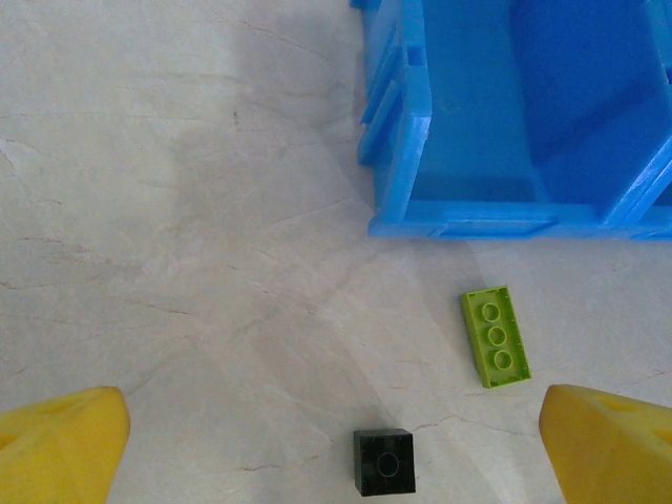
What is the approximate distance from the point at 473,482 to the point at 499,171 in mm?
219

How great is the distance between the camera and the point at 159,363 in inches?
9.81

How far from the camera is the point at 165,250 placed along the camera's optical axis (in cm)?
26.5

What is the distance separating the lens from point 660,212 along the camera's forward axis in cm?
26.5

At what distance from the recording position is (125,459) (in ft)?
0.77

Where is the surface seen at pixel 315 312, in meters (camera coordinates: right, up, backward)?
(-0.009, -0.039, -0.271)

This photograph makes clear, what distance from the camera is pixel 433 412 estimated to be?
268 mm

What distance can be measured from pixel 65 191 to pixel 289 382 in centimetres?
18.9

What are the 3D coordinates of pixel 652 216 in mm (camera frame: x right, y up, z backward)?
(209, 24, -264)

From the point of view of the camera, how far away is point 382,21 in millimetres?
264

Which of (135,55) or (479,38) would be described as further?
(479,38)

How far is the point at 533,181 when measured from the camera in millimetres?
316

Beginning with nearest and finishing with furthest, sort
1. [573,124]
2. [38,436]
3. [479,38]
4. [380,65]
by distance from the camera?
[38,436] → [380,65] → [573,124] → [479,38]

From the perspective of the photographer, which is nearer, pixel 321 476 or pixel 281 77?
pixel 321 476

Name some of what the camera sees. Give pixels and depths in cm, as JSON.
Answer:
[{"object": "black lego", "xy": [384, 462], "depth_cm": 23.6}, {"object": "lime-green lego", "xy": [496, 336], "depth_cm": 27.8}]

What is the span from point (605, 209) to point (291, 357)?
0.22 metres

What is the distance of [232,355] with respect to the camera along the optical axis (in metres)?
0.26

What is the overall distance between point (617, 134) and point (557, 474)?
0.24 metres
